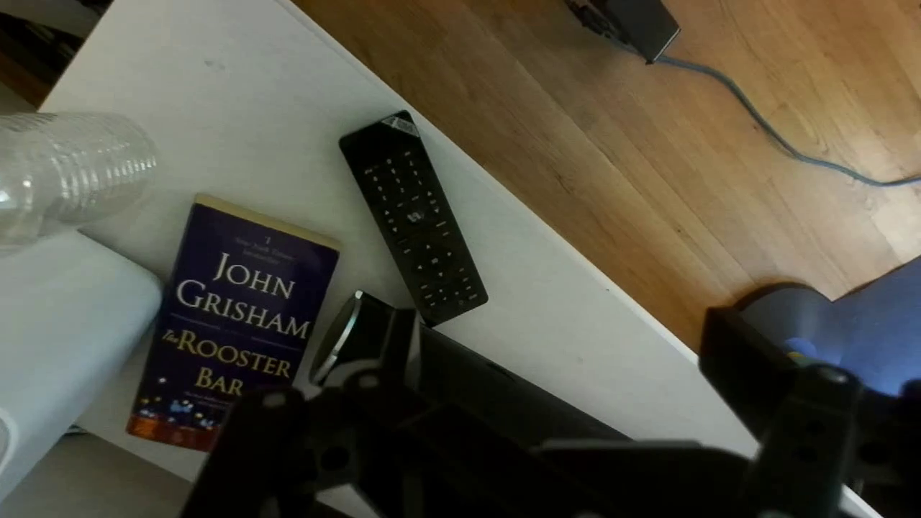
In photo terms, if a rope tied to the paperback book is pulled leftwards, does the paperback book move toward the centre or away from the centre? Answer in JSON.
Answer:
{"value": "away from the centre"}
Making a two-panel strip of the black soundbar and the paperback book arranged as they are in the photo, which panel goes on the right, the black soundbar or the paperback book? Answer in JSON.
Answer:
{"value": "the black soundbar"}
